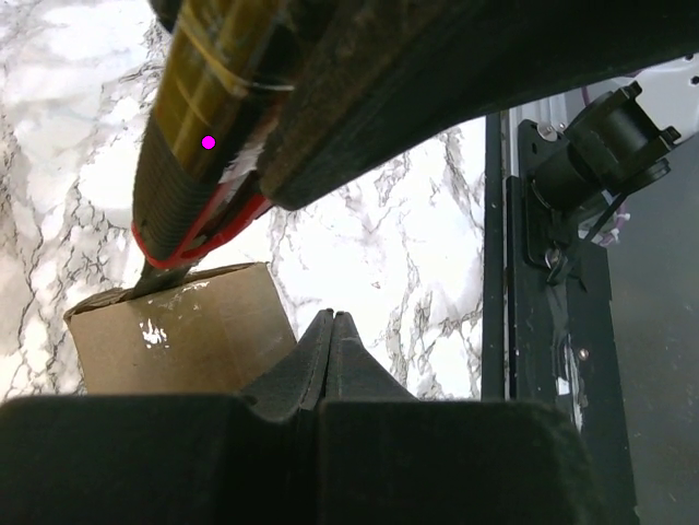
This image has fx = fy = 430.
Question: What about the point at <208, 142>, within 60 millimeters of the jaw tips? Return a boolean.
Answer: false

